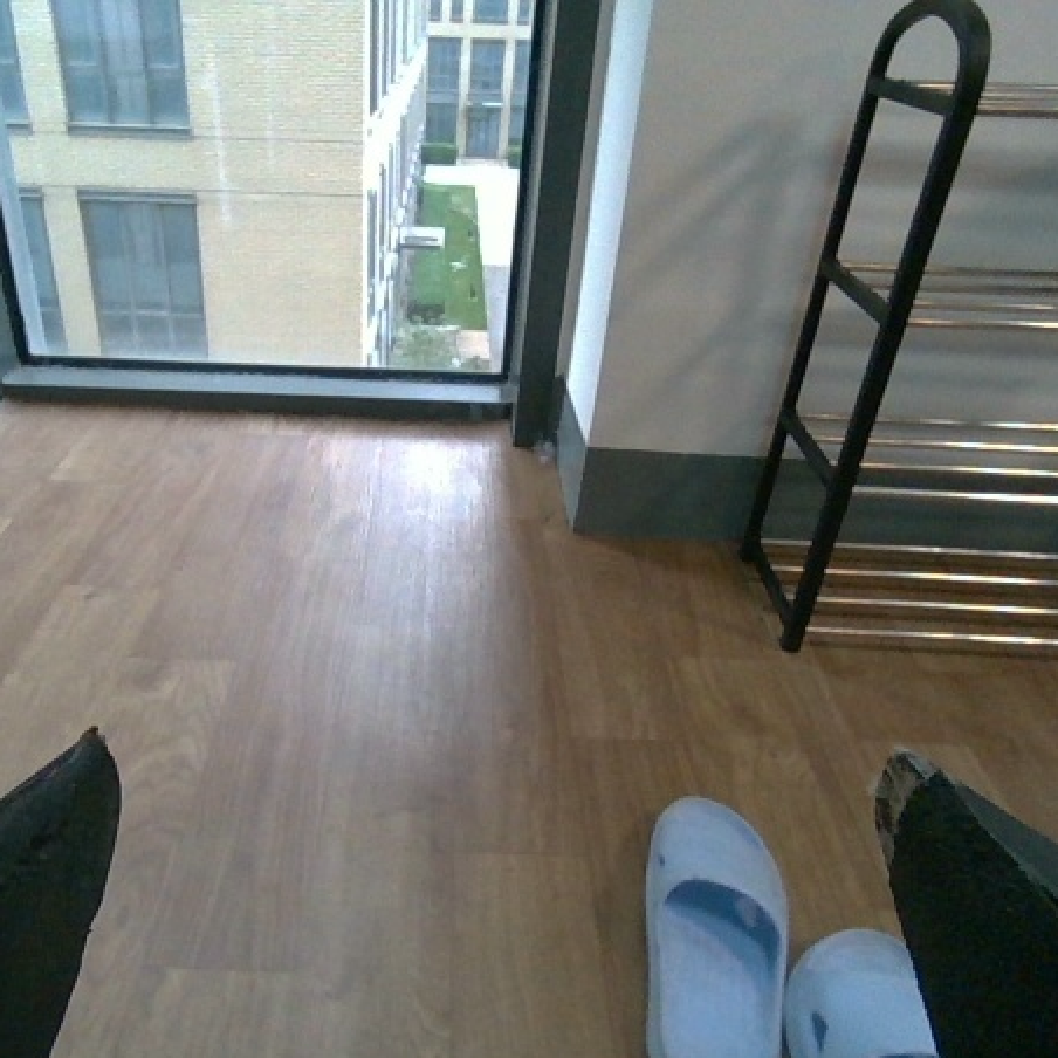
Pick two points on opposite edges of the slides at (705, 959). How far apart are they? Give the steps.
Real span ≈ 8.9 cm
Endpoints: (649, 959), (787, 959)
Span in the image = 787 - 649 = 138 px
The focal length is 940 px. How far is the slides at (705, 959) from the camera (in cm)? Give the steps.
Depth = focal length × real span / span in the image = 940 × 8.9 / 138 = 60.6 cm
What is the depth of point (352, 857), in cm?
71.4
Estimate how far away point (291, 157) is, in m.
1.35
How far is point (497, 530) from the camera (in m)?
1.13
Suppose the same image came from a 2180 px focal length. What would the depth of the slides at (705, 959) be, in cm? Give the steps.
Depth = focal length × real span / span in the image = 2180 × 8.9 / 138 = 140.6 cm
